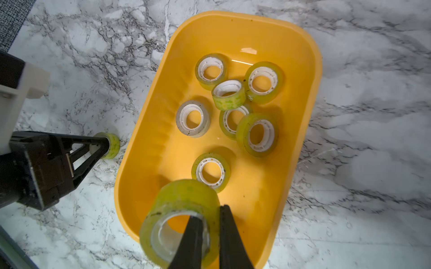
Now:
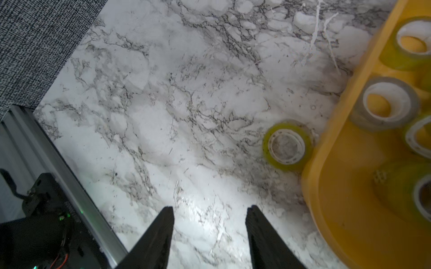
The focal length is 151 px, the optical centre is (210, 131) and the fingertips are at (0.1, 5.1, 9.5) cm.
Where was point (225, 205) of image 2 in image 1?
[110, 211]
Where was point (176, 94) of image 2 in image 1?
[71, 127]
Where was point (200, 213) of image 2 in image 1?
[93, 222]
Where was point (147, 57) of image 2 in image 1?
[47, 97]
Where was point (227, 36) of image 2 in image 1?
[107, 73]
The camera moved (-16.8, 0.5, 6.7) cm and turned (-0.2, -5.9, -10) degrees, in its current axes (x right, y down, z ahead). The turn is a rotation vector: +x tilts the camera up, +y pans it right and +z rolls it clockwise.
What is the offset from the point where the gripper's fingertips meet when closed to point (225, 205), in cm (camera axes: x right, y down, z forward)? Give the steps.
Match in image 1: (110, 211)
Lens distortion: small
Corrected for the turn = (110, 211) rotated by (0.2, 5.9, 10) degrees = (120, 189)
Disparity in x = 120 - 225 = -105 px
Pixels from centre = 120 - 210 = -90 px
Depth = (focal length * move right - pixels from centre * move ahead) / disparity = (151 * (-16.8) - (-90) * 6.7) / (-105) = (-2536.8 - (-603)) / (-105) = -1933.8 / (-105) = 18.4 cm
Right of the camera ≈ 1.9 cm
Down from the camera ≈ 8.5 cm
Offset = (right, down, depth) - fingertips = (1.9, 8.5, 18.4) - (0.1, 5.1, 9.5) = (1.8, 3.4, 8.9) cm
Between the fingers? no
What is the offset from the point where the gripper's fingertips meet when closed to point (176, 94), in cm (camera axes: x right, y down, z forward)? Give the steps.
Match in image 1: (71, 127)
Lens distortion: small
Corrected for the turn = (71, 127) rotated by (0.2, 5.9, 10) degrees = (100, 106)
Disparity in x = 100 - 176 = -76 px
Pixels from centre = 100 - 210 = -110 px
Depth = (focal length * move right - pixels from centre * move ahead) / disparity = (151 * (-16.8) - (-110) * 6.7) / (-76) = (-2536.8 - (-737)) / (-76) = -1799.8 / (-76) = 23.7 cm
Right of the camera ≈ -5.4 cm
Down from the camera ≈ -5.4 cm
Offset = (right, down, depth) - fingertips = (-5.4, -5.4, 23.7) - (0.1, 5.1, 9.5) = (-5.5, -10.5, 14.2) cm
Between the fingers? no
